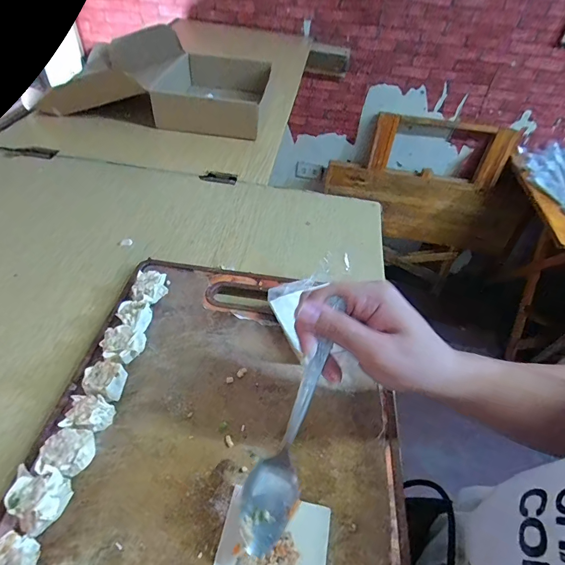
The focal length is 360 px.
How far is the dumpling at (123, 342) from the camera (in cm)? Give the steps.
Edges: (104, 332), (142, 351)
True span ≈ 4.2 cm
Apparent span = √((142 − 104)² + (351 − 332)²) = 42 px
Distance = focal length × true span ÷ apparent span = 360 × 4.2 ÷ 42 = 36.0 cm
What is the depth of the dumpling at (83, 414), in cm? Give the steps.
Edges: (65, 414), (115, 413)
True span ≈ 4.2 cm
Apparent span = √((115 − 65)² + (414 − 413)²) = 50 px
Distance = focal length × true span ÷ apparent span = 360 × 4.2 ÷ 50 = 30.2 cm
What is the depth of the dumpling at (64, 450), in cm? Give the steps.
Edges: (38, 453), (95, 453)
True span ≈ 4.4 cm
Apparent span = 95 − 38 = 57 px
Distance = focal length × true span ÷ apparent span = 360 × 4.4 ÷ 57 = 27.8 cm
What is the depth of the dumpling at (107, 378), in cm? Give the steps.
Edges: (84, 371), (125, 385)
True span ≈ 3.9 cm
Apparent span = √((125 − 84)² + (385 − 371)²) = 43 px
Distance = focal length × true span ÷ apparent span = 360 × 3.9 ÷ 43 = 32.7 cm
